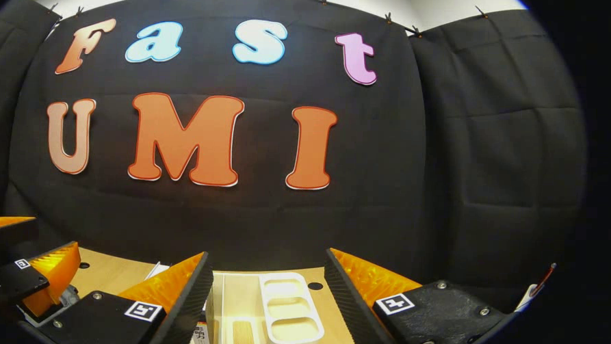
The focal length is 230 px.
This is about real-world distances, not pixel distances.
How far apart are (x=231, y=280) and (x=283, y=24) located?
916mm

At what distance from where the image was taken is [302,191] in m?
0.704

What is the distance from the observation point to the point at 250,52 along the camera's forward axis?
1.949 feet

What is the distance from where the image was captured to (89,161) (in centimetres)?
45.4

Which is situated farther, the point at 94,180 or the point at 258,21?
the point at 258,21

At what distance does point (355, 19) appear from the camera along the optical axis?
72.9cm

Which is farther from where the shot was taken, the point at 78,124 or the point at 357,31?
the point at 357,31

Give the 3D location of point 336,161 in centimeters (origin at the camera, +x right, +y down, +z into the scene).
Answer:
(10.7, -4.1, 73.2)

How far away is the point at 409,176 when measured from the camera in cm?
85.5

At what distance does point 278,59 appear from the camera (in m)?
0.628

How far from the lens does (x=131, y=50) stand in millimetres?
455

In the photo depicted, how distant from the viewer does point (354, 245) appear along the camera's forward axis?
2.645 feet

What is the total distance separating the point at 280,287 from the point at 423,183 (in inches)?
31.15

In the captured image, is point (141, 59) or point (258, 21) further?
point (258, 21)

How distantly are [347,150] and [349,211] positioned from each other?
0.248m

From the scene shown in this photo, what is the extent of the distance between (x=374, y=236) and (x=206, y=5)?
4.020 ft

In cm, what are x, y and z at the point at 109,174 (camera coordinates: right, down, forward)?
(-62.2, 1.8, 49.0)

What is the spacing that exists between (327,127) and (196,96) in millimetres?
431

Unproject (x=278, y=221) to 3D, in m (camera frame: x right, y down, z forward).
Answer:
(-0.083, 0.184, 0.695)

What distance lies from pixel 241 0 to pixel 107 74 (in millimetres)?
598

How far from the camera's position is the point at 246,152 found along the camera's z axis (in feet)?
2.057
